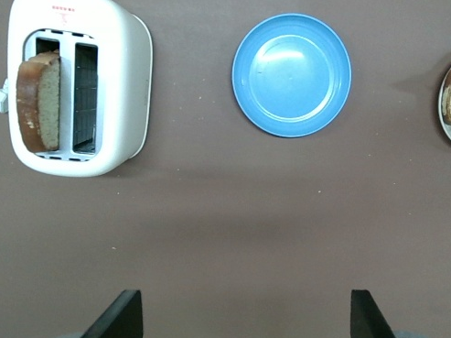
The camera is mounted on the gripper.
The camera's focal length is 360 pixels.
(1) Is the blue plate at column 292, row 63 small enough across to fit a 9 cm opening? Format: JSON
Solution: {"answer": false}
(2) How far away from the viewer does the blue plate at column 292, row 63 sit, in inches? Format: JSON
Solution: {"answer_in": 23.4}
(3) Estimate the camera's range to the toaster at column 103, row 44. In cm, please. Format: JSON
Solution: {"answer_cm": 40.9}
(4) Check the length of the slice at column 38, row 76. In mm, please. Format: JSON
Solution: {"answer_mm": 104}
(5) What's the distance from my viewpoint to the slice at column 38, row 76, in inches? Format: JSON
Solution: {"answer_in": 14.2}
